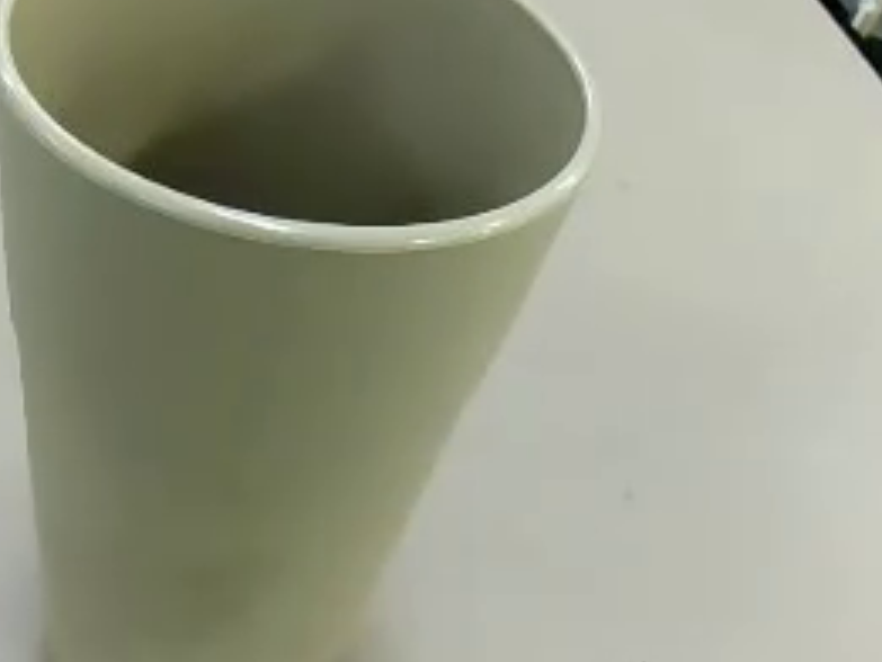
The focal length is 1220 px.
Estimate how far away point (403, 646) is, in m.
0.283
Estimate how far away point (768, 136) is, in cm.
47.4
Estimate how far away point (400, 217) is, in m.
0.222
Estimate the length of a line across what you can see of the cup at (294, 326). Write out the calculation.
Physical span ≈ 7.5 cm
Endpoints: (17, 346), (520, 311)
Span in pixels = √((520 − 17)² + (346 − 311)²) = 504 px
